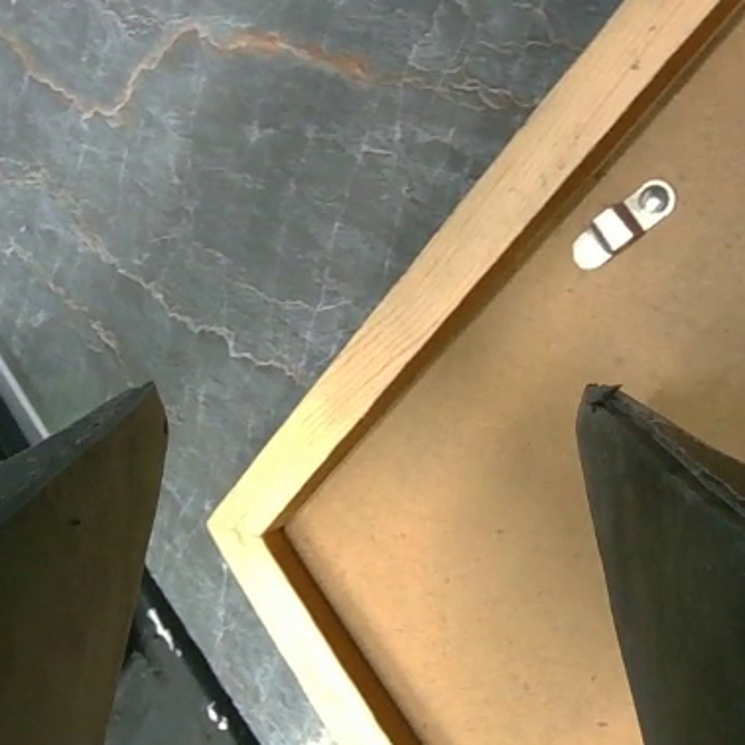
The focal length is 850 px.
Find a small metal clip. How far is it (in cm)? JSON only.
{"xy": [617, 227], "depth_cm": 16.6}
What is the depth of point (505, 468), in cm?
18.2
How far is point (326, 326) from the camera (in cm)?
22.6
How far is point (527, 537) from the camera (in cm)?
18.0
